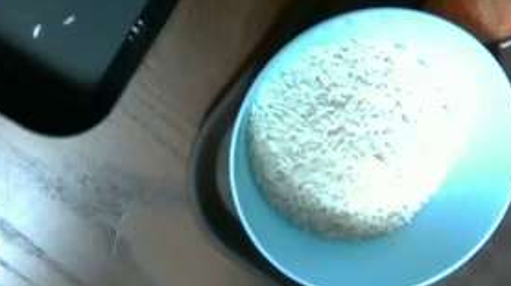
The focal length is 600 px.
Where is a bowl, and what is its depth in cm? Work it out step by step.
Position in the image: (384, 266)
Opposite edges: (241, 220), (510, 85)
Apparent size = √((510 − 241)² + (220 − 85)²) = 301 px
True size ≈ 12.0 cm
Depth = focal length × true size ÷ apparent size = 600 × 12.0 ÷ 301 = 23.9 cm
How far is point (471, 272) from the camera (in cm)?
30.2
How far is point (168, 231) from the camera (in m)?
0.292
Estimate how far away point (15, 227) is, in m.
0.287
